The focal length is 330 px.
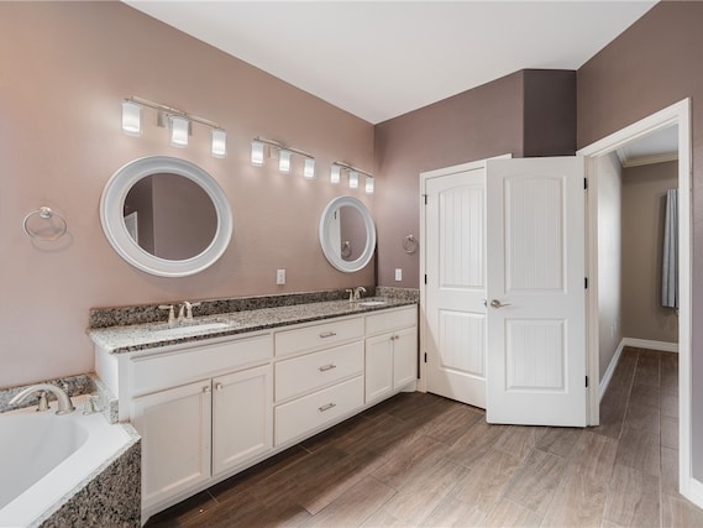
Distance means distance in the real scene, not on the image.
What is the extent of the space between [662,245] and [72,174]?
611cm

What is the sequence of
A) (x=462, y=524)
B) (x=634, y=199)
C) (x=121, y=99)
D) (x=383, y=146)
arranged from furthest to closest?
(x=634, y=199) → (x=383, y=146) → (x=121, y=99) → (x=462, y=524)

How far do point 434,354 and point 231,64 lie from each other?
283 centimetres

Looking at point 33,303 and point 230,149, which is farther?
point 230,149

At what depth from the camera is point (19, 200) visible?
1.55 meters

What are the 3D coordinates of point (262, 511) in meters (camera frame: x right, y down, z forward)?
(-0.44, 1.21, 1.61)

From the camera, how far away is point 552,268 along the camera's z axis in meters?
2.35

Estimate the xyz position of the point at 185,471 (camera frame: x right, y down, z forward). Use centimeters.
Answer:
(-80, 100, 158)

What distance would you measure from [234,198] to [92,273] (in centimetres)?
95

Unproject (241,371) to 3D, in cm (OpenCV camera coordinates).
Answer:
(-59, 58, 176)

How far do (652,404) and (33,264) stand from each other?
172 inches

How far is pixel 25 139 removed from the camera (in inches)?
61.8

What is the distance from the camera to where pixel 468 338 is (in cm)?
275

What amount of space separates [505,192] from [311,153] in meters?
1.61

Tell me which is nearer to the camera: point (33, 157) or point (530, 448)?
point (33, 157)

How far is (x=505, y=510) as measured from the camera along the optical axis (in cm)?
158

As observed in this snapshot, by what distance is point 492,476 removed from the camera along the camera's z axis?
1.83 m

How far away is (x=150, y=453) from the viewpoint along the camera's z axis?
58.0 inches

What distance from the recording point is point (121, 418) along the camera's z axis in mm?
1402

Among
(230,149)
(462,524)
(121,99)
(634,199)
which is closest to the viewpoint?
(462,524)

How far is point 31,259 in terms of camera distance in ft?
5.19

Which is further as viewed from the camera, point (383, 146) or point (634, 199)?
point (634, 199)

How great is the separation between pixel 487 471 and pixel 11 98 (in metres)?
3.10
